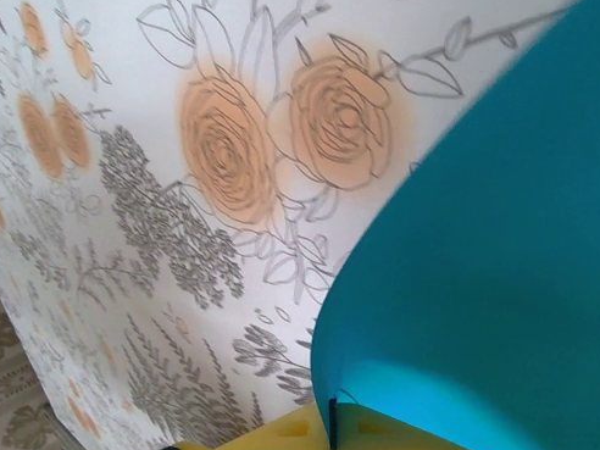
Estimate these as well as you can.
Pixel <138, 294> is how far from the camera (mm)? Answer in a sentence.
Pixel <138, 294> has a depth from the camera of 214 millimetres.
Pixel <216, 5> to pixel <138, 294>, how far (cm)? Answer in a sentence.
A string stretched from pixel <216, 5> to pixel <138, 294> would measure 14.2 centimetres.
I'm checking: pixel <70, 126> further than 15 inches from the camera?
no
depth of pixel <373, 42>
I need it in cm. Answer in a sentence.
Measured from the camera, pixel <373, 42> is 8.3 centimetres away.
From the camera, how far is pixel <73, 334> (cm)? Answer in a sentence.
From the lens, pixel <73, 334> is about 34.0 centimetres away.
